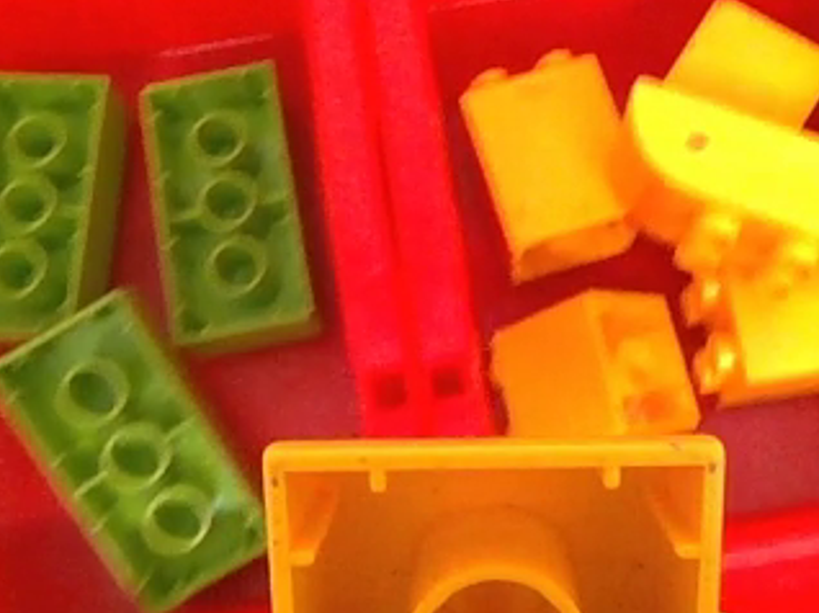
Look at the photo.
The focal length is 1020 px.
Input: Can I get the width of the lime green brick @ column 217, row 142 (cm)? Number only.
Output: 3.2
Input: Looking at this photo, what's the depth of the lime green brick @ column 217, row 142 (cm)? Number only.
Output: 24.1
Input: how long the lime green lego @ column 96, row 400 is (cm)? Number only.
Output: 6.3
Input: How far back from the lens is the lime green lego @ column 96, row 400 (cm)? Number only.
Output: 21.4
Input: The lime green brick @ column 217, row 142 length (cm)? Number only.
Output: 6.5
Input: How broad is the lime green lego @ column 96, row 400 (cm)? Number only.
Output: 3.4
